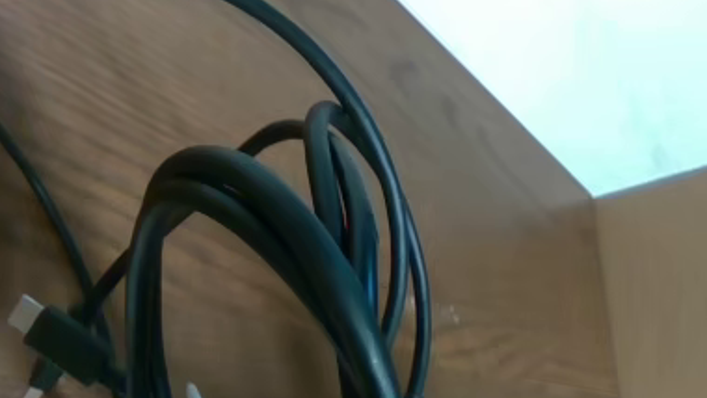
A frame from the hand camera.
* **camera depth of pixel (706, 384):** 0.774 m
* **farther from viewpoint pixel (307, 374) vs pixel (38, 160):** pixel (307, 374)
* **pixel (505, 103)/pixel (19, 252) farther from lens:** pixel (505, 103)
* **pixel (0, 397) distance to camera:** 0.242 m
* **distance from camera to pixel (86, 348):** 0.253 m
